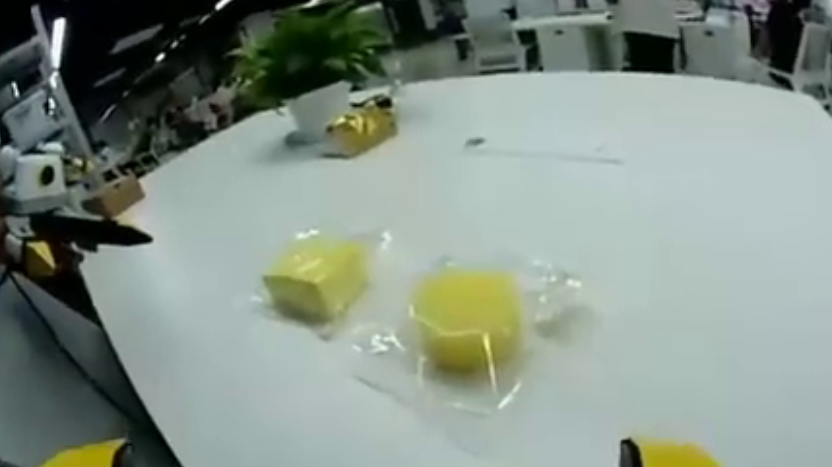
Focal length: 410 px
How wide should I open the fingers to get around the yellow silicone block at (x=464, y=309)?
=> Close to 71 millimeters.
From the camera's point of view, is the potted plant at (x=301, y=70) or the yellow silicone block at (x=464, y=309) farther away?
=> The potted plant is the more distant one.
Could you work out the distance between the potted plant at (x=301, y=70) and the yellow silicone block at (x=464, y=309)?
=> Roughly 751 millimeters in a straight line.
